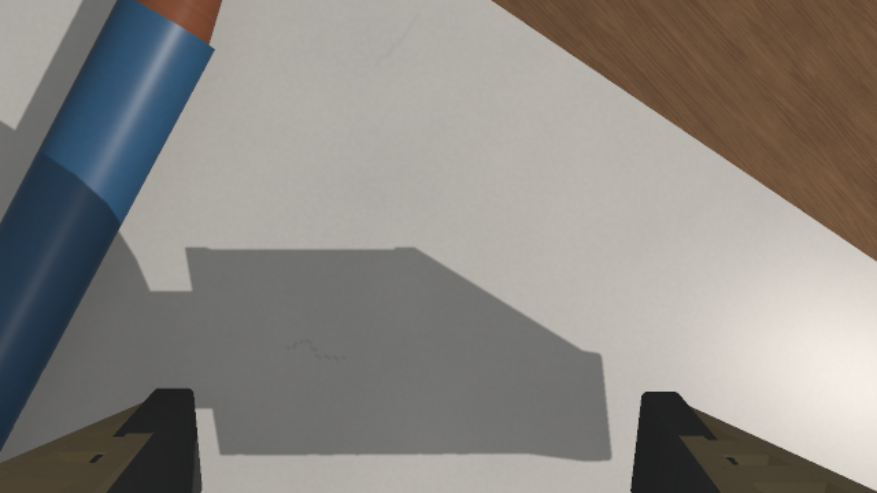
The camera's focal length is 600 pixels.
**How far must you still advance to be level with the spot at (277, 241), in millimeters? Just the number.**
12

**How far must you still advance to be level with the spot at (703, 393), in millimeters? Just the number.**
10

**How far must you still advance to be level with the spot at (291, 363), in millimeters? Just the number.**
8

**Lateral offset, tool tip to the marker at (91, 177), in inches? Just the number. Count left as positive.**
1.8

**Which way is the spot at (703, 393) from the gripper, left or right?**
right

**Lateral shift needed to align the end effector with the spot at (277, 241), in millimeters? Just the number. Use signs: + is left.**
23

